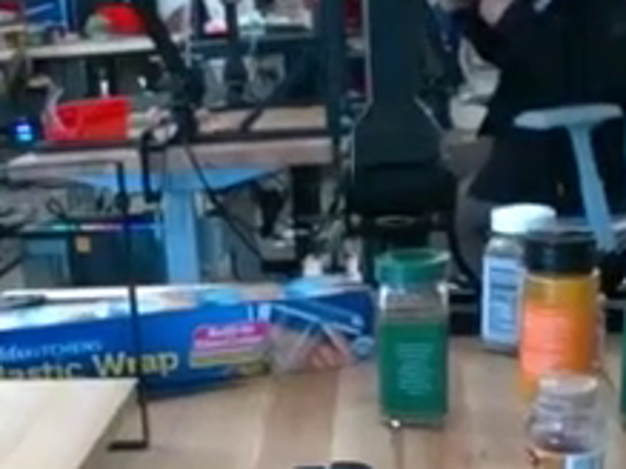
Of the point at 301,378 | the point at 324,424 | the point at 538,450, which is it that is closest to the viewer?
the point at 538,450

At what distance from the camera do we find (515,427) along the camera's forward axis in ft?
1.891

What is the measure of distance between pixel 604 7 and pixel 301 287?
1487mm

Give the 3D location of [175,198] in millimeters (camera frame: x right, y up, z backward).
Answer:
(-358, 89, -2405)

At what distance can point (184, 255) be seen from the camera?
243.9cm

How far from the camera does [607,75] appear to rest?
201.4cm

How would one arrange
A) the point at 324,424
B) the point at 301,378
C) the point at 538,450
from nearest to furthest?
the point at 538,450 < the point at 324,424 < the point at 301,378

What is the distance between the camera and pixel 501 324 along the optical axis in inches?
27.69

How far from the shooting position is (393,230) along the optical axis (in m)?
0.728

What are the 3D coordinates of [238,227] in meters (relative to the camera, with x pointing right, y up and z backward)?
(-0.190, 0.014, -2.336)

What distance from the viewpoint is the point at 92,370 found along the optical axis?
2.150 ft

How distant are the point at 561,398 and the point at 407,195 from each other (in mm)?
263

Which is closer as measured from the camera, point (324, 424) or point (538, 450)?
point (538, 450)

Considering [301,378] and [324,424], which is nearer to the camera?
[324,424]

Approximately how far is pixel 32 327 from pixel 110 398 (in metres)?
0.142

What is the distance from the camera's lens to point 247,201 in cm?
254.7

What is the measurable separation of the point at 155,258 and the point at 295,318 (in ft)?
6.357

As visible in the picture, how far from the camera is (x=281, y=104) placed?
2676 mm

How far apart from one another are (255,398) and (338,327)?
90 mm

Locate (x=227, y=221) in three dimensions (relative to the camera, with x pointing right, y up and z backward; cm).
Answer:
(-21.6, 2.8, -230.6)

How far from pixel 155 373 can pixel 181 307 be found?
0.170 feet

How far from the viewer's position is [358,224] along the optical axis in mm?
728
